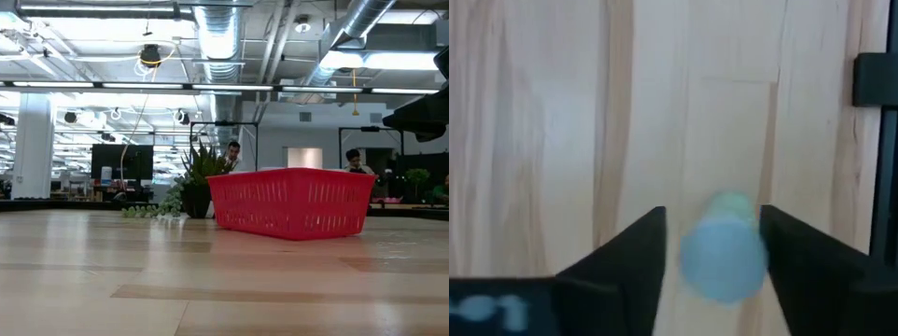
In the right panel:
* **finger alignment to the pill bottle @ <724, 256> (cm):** right by 0.0, then down by 0.1
